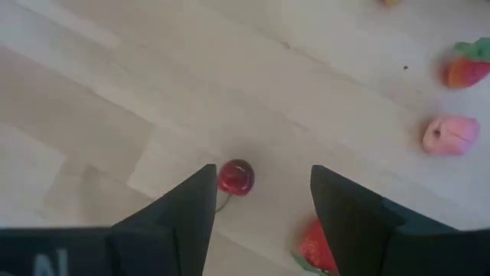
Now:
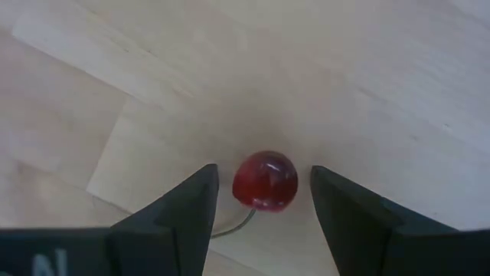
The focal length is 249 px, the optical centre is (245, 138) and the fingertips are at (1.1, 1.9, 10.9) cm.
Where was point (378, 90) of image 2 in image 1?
[306, 124]
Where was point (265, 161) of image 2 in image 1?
[236, 165]
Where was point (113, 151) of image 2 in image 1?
[146, 161]
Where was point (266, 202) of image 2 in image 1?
[237, 187]
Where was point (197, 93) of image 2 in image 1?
[198, 126]
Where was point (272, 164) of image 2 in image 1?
[240, 167]
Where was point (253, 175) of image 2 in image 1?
[229, 173]
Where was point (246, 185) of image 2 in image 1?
[225, 180]
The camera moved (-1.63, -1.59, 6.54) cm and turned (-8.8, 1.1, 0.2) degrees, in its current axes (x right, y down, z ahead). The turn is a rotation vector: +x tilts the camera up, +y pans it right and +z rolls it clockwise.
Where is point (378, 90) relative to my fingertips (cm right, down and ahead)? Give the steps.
Same point in image 1: (306, 124)
Lens distortion: small
Without the rotation = (306, 124) rotated by (8.8, -1.1, -0.2) degrees = (302, 85)
Shift in x = 302 - 378 = -76 px
Pixels from centre = 302 - 245 = 57 px
Depth = (focal length * move right - pixels from centre * move ahead) / shift = (249 * (-1.63) - 57 * 6.54) / (-76) = (-405.87 - 372.78) / (-76) = -778.65 / (-76) = 10.2 cm
Right of the camera = (x - centre x) * depth / focal length = (378 - 245) * 10.2 / 249 = 5.4 cm
Down from the camera = (y - centre y) * depth / focal length = (90 - 138) * 10.2 / 249 = -2.0 cm
From the fingertips = (right, down, depth) - fingertips = (5.4, -2.0, 10.2) - (1.1, 1.9, 10.9) = (4.3, -3.9, -0.7) cm
Between the fingers? no
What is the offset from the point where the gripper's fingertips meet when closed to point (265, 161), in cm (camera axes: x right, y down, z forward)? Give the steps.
Same point in image 1: (236, 165)
Lens distortion: small
Without the rotation = (236, 165) rotated by (8.8, -1.1, -0.2) degrees = (231, 127)
Shift in x = 231 - 265 = -34 px
Pixels from centre = 231 - 245 = -14 px
Depth = (focal length * move right - pixels from centre * move ahead) / shift = (249 * (-1.63) - (-14) * 6.54) / (-34) = (-405.87 - (-91.56)) / (-34) = -314.31 / (-34) = 9.2 cm
Right of the camera = (x - centre x) * depth / focal length = (265 - 245) * 9.2 / 249 = 0.7 cm
Down from the camera = (y - centre y) * depth / focal length = (161 - 138) * 9.2 / 249 = 0.8 cm
From the fingertips = (right, down, depth) - fingertips = (0.7, 0.8, 9.2) - (1.1, 1.9, 10.9) = (-0.4, -1.1, -1.7) cm
Between the fingers? maybe
